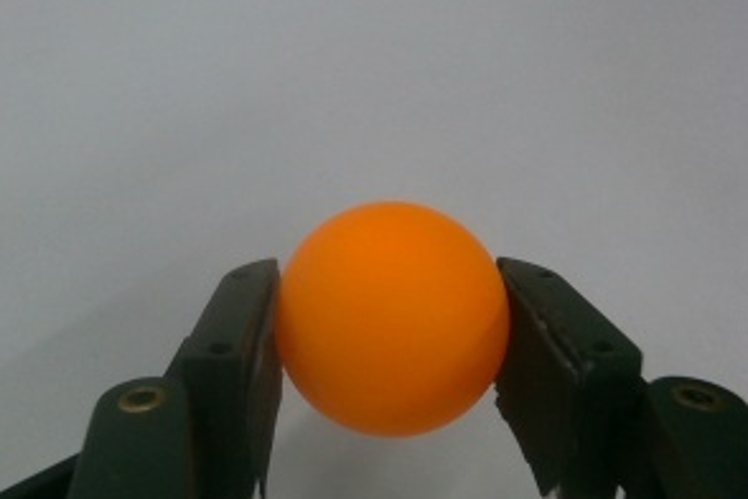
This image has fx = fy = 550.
- how wide would u say the orange ball is
Roughly is fine.
- 3 centimeters
